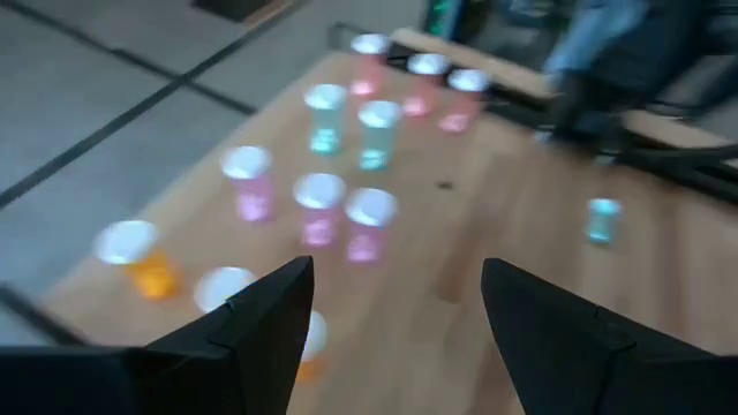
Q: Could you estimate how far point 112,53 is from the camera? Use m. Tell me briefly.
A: Approximately 2.07 meters.
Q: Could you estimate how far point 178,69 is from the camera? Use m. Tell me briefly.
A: Approximately 2.04 meters.
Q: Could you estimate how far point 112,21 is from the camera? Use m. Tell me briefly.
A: Approximately 2.27 meters.
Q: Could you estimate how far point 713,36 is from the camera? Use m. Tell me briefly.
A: Approximately 0.47 meters.
